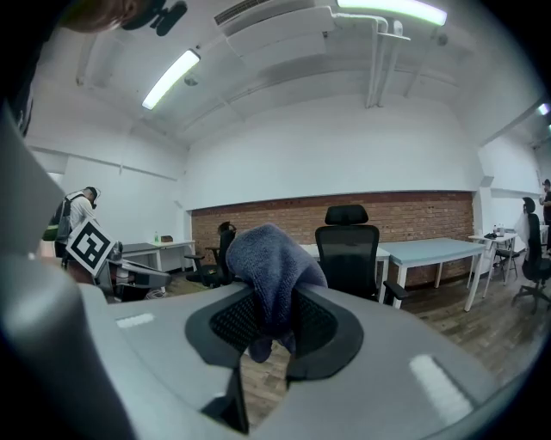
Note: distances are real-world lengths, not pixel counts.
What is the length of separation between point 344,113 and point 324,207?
1.466 m

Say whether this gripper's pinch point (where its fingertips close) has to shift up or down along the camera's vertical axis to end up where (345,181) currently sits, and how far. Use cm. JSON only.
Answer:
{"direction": "up", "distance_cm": 52.8}

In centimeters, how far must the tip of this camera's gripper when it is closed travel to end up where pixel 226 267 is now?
161.7

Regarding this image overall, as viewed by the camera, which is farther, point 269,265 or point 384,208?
point 384,208

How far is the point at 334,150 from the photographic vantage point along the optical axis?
154.4cm

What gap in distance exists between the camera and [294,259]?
0.313ft

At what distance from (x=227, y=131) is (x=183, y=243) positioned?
2426 mm

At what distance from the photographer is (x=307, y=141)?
1672mm

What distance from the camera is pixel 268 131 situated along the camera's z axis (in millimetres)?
1904

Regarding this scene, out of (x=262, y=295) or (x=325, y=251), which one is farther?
(x=325, y=251)

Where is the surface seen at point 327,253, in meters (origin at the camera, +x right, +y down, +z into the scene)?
(0.404, 0.275, 1.003)

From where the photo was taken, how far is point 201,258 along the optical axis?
4.309 feet

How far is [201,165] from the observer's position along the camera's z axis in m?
2.477

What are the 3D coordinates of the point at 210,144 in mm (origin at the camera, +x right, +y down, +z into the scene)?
(-1453, -1614, 2411)

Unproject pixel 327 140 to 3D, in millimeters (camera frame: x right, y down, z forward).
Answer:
(686, -1089, 1574)

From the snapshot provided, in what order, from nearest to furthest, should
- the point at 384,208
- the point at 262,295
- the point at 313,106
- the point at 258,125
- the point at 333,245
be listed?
the point at 262,295, the point at 333,245, the point at 384,208, the point at 313,106, the point at 258,125

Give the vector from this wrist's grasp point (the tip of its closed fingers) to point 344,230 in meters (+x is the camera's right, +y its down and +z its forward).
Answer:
(0.556, 0.041, 0.891)

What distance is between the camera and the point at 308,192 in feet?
5.497

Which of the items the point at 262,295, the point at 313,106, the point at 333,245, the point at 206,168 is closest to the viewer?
the point at 262,295

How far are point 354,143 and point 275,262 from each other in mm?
1985

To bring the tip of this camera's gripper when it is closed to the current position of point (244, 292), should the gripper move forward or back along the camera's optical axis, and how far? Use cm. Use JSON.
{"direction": "back", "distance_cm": 2.6}

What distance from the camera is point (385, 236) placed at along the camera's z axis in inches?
55.63

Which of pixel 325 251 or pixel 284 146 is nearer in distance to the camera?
pixel 325 251

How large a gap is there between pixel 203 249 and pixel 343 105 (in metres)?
3.712

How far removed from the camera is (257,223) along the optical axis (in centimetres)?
209.2

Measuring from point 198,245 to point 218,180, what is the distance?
152.0 cm

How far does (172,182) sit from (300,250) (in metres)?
3.467
